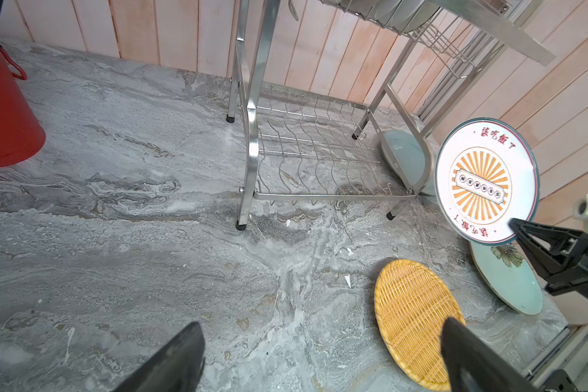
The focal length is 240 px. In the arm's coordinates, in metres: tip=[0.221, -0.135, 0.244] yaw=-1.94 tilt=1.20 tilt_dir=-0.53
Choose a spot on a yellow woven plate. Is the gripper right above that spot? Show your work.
Yellow woven plate: at (413, 316)
Going straight down, the gripper lands at: (238, 385)
Gap right in the image ≈ 0.258 m
Gap up in the image ≈ 0.089 m
Image right, in the arm's axes = (cos(yaw), sin(yaw)) = (cos(-1.94), sin(-1.94)) = (-0.361, -0.933)
Image up, in the arm's axes = (-sin(yaw), cos(yaw)) = (0.933, -0.361)
Move = gap right × image right + gap up × image up = 0.258 × (-0.361, -0.933) + 0.089 × (0.933, -0.361) = (-0.010, -0.273) m
Target = tip + move = (0.221, -0.135) + (-0.010, -0.273) = (0.211, -0.408) m
Length of the move = √((-0.010)² + (-0.273)²) = 0.273 m
Lined up (within 0.02 m)? 0.273 ≥ 0.02, so no
